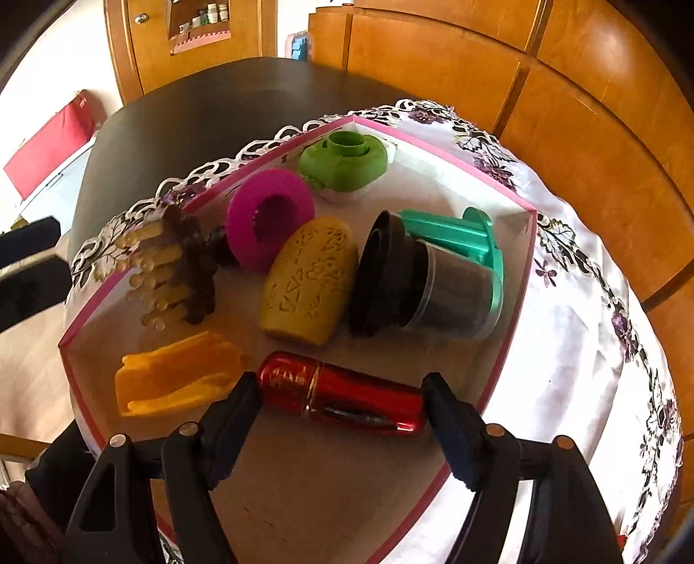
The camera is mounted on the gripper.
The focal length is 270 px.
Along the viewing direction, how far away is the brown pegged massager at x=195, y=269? 10.1 centimetres
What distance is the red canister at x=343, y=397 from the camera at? 9.7 centimetres
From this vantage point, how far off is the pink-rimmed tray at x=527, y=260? 13.9 centimetres
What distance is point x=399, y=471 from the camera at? 10.5 centimetres
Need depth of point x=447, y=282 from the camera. 10.3 centimetres
